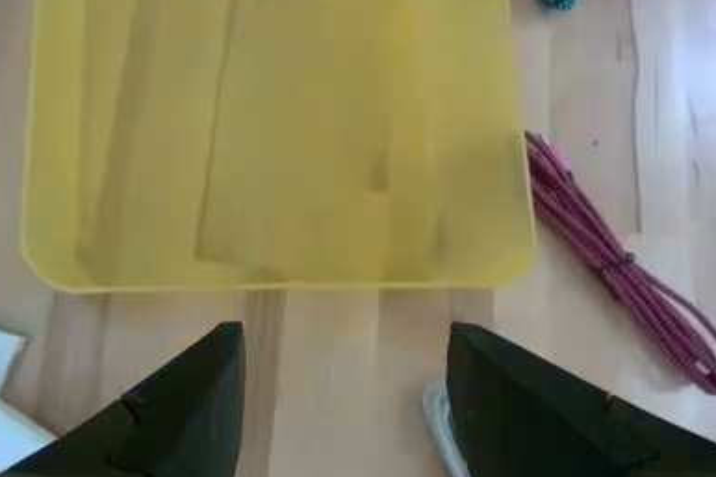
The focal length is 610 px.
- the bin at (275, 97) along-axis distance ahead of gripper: 20 centimetres.
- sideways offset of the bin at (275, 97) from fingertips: Left 2 centimetres.
